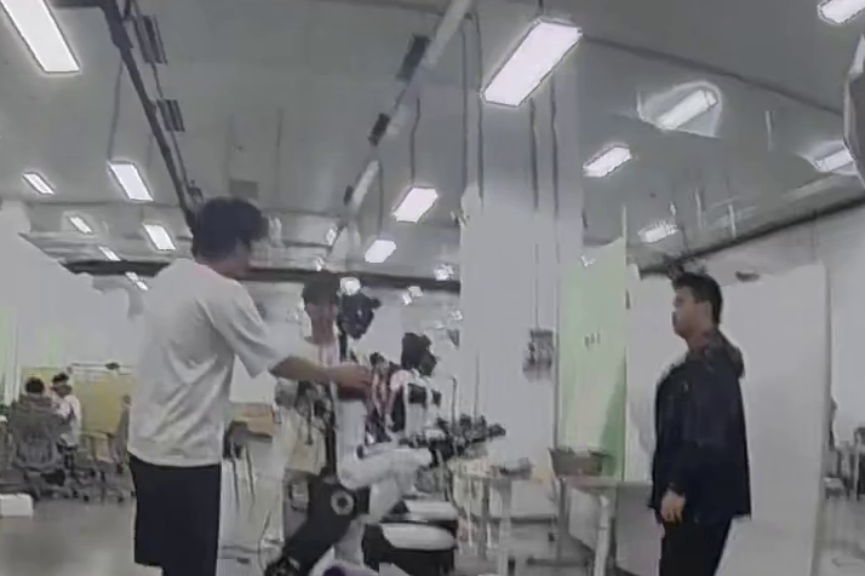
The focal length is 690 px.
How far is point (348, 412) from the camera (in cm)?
244.9
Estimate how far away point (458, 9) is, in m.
4.887
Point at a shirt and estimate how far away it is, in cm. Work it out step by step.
Location: (200, 317)
Edge pixels: (130, 452), (243, 286)
Size in pixels = √((243 - 130)² + (452 - 286)²) = 201 px
Physical size ≈ 67.7 cm
Distance from the camera = focal length × physical size / size in pixels = 690 × 67.7 / 201 = 232.4 cm
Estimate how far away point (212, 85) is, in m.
7.888
